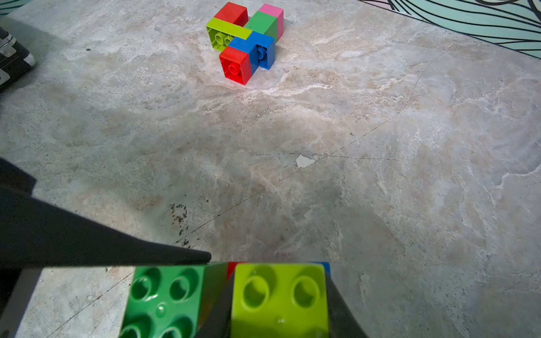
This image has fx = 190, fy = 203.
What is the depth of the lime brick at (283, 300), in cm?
6.2
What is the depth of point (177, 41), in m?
0.297
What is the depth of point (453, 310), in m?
0.161
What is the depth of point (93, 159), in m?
0.216
